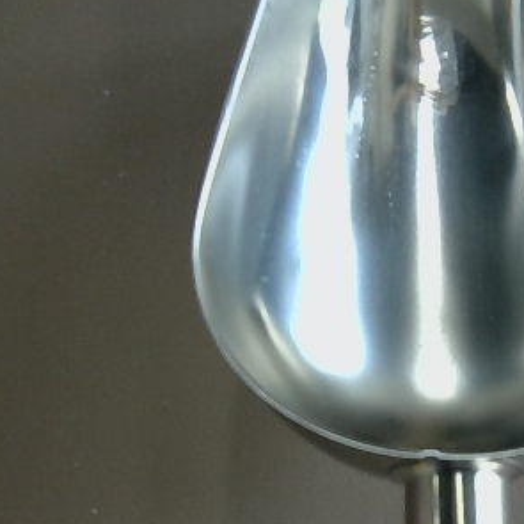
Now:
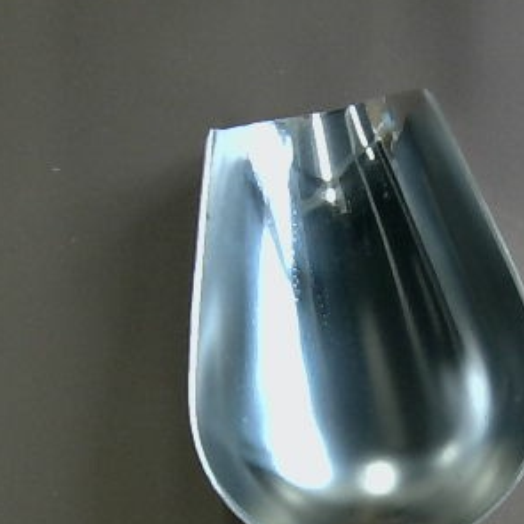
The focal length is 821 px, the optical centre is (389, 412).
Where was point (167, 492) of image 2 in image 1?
[209, 472]
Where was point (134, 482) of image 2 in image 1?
[171, 457]
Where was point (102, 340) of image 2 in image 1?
[146, 291]
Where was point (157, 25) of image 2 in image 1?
out of view
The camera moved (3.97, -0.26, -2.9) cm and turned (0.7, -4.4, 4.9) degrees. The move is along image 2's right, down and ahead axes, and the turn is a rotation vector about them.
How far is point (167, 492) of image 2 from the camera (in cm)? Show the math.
In image 1: (209, 472)
Lens distortion: small
Corrected for the turn = (209, 472) rotated by (-0.7, 4.4, -4.9) degrees = (280, 494)
Shift in x = 280 − 167 = 113 px
Pixels from centre = 280 − 389 = -109 px
Depth = (focal length × move right − pixels from centre × move ahead) / shift = (821 × 3.97 − (-109) × (-2.9)) / 113 = (3259.37 − 316.1) / 113 = 2943.27 / 113 = 26.0 cm
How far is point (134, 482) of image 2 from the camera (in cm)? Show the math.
In image 1: (171, 457)
Lens distortion: small
Corrected for the turn = (171, 457) rotated by (-0.7, 4.4, -4.9) degrees = (242, 482)
Shift in x = 242 − 134 = 108 px
Pixels from centre = 242 − 389 = -147 px
Depth = (focal length × move right − pixels from centre × move ahead) / shift = (821 × 3.97 − (-147) × (-2.9)) / 108 = (3259.37 − 426.3) / 108 = 2833.07 / 108 = 26.2 cm
